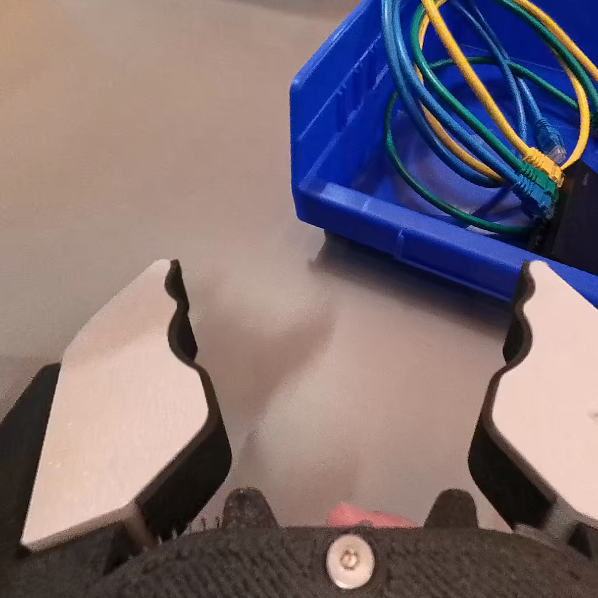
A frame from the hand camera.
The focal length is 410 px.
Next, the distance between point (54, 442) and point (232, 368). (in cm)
15.3 centimetres
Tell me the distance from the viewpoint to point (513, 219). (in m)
0.259 metres
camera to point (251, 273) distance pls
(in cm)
25.6 centimetres
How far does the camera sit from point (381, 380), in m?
0.217 metres
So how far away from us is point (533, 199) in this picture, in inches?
8.5 inches
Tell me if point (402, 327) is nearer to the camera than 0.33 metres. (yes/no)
yes
